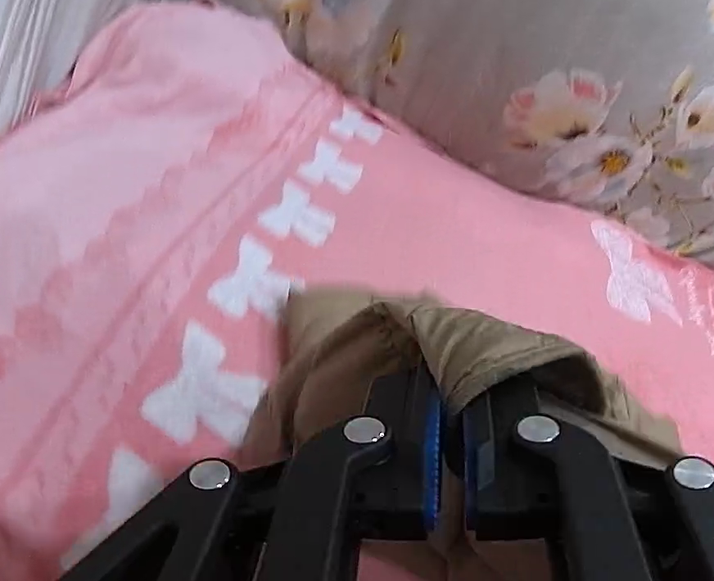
how far is it the surface at (x=471, y=274) to the surface at (x=657, y=402)
Answer in a sentence.

The distance of the surface at (x=471, y=274) from the surface at (x=657, y=402) is about 34.2 centimeters.

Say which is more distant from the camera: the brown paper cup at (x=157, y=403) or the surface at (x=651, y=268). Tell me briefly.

This photo doesn't show any brown paper cup.

What distance is the surface at (x=352, y=264) from the camera at? Answer in a sentence.

The surface at (x=352, y=264) has a depth from the camera of 62.5 centimeters.

Locate the pink blanket and estimate the distance from the camera (centimetres).

(x=43, y=256), 41.8 centimeters

